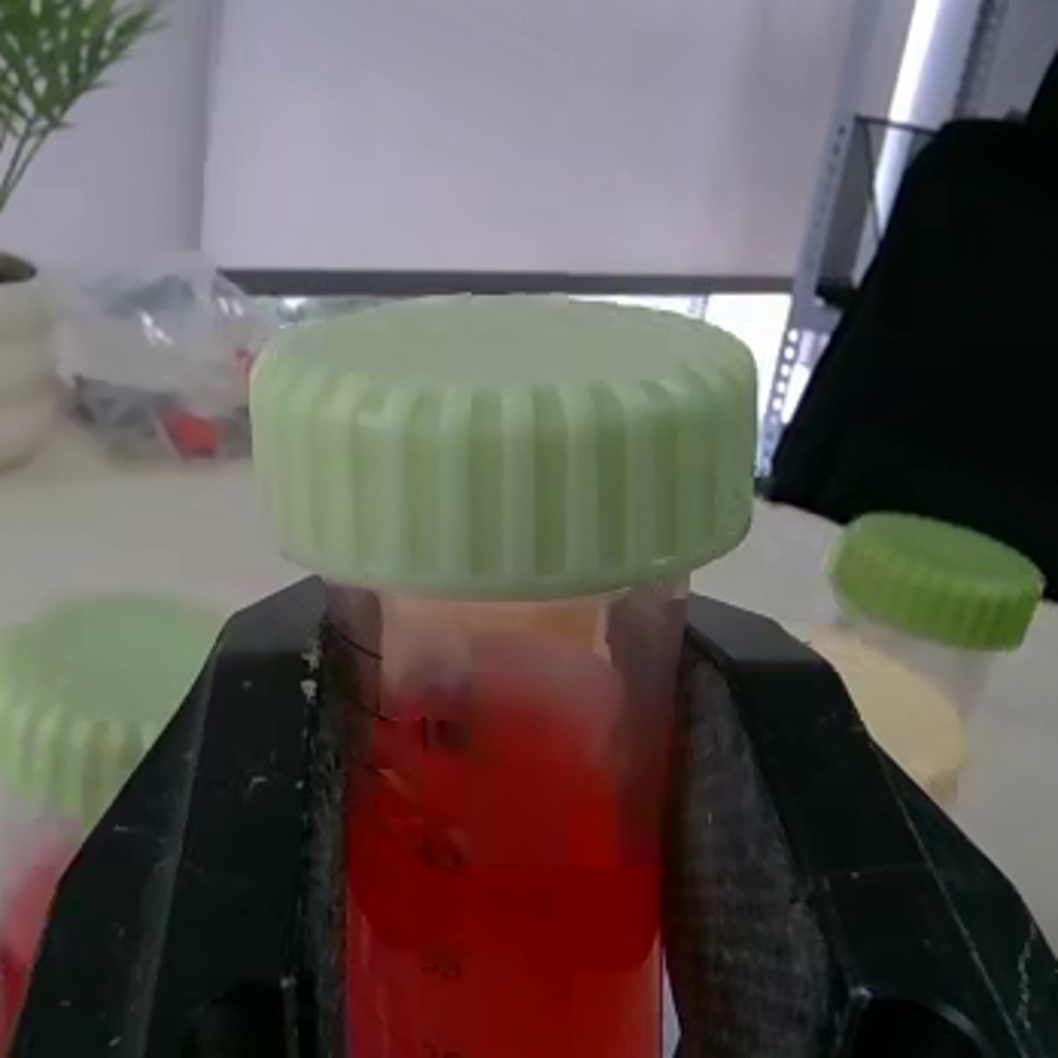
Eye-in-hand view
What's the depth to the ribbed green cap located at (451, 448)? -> Its depth is about 2.8in.
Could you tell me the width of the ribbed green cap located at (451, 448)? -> Close to 1.3in.
